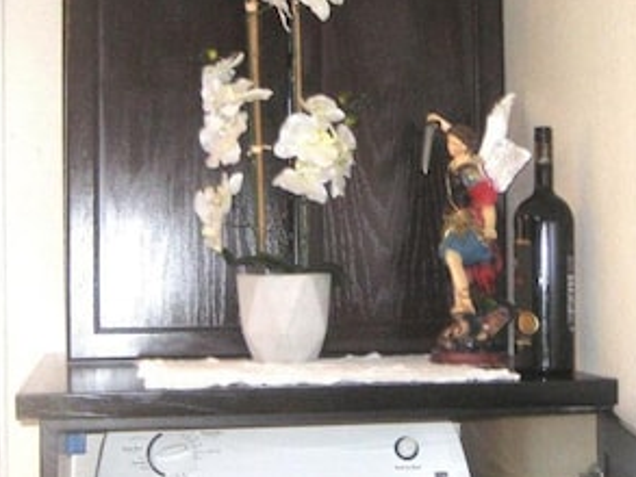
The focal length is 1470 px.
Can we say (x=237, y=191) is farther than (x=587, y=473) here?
Yes

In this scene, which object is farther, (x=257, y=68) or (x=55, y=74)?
(x=55, y=74)

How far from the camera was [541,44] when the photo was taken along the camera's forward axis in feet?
8.16

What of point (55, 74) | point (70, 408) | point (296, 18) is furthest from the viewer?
point (55, 74)

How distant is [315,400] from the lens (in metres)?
2.11

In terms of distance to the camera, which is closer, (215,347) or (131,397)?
(131,397)

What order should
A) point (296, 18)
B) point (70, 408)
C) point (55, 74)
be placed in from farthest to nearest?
point (55, 74), point (296, 18), point (70, 408)

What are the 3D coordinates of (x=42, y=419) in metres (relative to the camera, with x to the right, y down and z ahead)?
(-0.38, 0.25, 2.03)

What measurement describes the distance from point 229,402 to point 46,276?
3.20 ft

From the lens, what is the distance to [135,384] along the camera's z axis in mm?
2169

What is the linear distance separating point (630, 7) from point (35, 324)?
1.45 metres

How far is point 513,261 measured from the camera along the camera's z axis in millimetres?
2356

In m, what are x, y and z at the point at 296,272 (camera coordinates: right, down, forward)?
(-0.04, 0.05, 2.37)

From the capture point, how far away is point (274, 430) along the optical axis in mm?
2613

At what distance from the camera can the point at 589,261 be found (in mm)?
2270

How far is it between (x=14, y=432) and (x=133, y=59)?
0.84m

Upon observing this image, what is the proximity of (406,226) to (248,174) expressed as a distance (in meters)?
0.30

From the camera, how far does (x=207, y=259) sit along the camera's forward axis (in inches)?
105

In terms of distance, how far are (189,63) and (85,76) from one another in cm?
19

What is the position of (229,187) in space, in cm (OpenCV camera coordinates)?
(-15, -8, 243)

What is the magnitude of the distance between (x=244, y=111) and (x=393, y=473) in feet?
2.27

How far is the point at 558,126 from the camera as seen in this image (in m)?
2.42

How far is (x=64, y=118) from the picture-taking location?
267 centimetres
